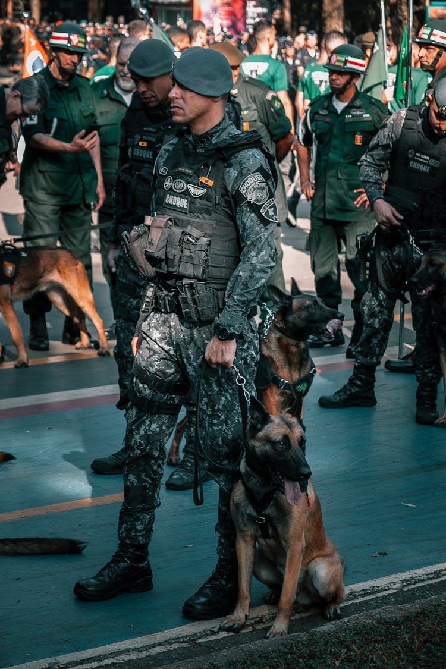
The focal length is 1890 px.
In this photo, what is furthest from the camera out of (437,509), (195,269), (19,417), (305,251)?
(305,251)

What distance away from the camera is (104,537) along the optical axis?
29.4 ft

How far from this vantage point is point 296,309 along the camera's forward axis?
11.4 m

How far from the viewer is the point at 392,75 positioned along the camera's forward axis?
27781 millimetres

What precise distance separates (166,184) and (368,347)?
19.2 ft

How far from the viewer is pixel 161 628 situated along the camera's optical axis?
23.7 feet

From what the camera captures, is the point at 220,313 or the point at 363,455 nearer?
the point at 220,313

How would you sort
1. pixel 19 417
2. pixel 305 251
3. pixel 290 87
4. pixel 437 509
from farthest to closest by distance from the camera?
pixel 290 87, pixel 305 251, pixel 19 417, pixel 437 509

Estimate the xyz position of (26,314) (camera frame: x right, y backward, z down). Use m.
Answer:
(-1.87, -17.98, -0.19)

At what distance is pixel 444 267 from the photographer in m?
12.2

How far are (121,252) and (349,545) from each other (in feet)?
8.14

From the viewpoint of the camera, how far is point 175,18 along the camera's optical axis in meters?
73.3

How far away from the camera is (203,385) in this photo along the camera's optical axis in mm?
7387

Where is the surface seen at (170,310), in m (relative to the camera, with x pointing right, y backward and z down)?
(-0.21, -7.52, -0.09)

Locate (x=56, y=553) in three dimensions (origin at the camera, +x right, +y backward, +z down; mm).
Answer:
(-755, -8562, 996)

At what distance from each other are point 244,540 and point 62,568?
1.52 m

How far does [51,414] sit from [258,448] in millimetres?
5895

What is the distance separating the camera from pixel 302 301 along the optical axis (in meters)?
11.5

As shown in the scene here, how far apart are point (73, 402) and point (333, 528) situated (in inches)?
177

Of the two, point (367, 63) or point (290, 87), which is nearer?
point (367, 63)

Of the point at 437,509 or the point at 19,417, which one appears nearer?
the point at 437,509

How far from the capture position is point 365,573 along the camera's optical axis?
26.7ft

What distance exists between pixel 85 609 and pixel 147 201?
3.19 m
